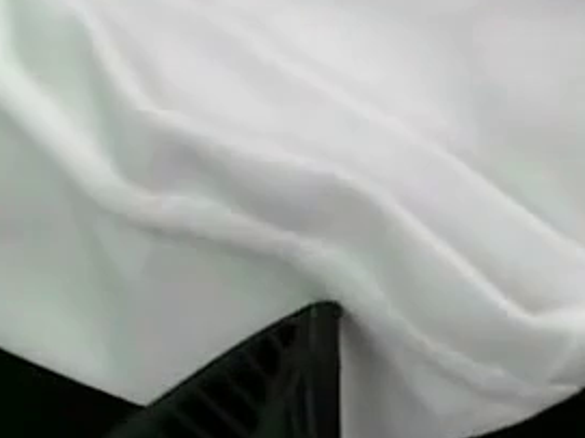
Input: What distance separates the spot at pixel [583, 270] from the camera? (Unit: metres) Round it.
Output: ~0.14 metres
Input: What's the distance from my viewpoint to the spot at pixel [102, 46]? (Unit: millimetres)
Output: ~143 millimetres
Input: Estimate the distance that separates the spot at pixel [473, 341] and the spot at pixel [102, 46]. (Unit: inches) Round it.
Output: ~3 inches
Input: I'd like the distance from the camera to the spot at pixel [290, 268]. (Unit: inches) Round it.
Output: ~6 inches
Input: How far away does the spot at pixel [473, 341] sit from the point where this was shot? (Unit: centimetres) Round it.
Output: ~14 centimetres
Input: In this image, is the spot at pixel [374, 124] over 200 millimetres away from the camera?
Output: no
